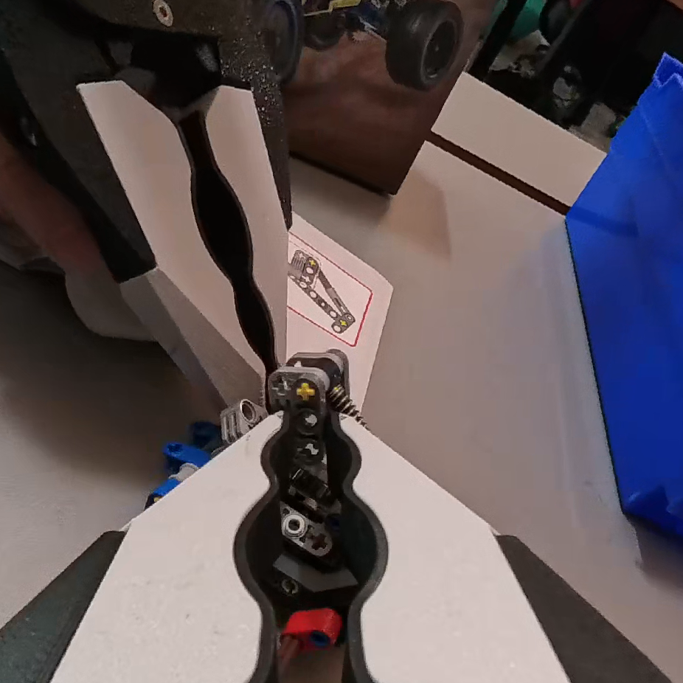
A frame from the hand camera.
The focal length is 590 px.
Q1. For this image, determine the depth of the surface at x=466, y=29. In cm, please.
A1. 31.8 cm

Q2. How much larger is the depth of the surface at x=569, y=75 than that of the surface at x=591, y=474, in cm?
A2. 172.2 cm

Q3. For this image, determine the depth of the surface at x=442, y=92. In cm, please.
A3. 33.5 cm

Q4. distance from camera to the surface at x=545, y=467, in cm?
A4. 26.3 cm

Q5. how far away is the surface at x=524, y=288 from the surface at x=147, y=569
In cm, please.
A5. 32.4 cm

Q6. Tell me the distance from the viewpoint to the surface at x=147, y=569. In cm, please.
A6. 8.0 cm

